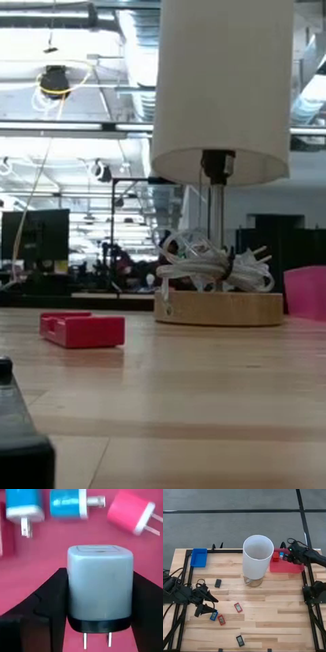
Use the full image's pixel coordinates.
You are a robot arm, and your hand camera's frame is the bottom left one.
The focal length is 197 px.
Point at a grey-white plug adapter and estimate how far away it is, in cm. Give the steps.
Location: (100, 581)
Endpoints: (68, 596), (132, 596)
Apparent size = 132 - 68 = 64 px
True size ≈ 2.7 cm
Distance from the camera = focal length × true size / apparent size = 197 × 2.7 / 64 = 8.3 cm
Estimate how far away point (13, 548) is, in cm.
20.7
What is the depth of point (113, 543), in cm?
20.1
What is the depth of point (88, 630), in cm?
8.1
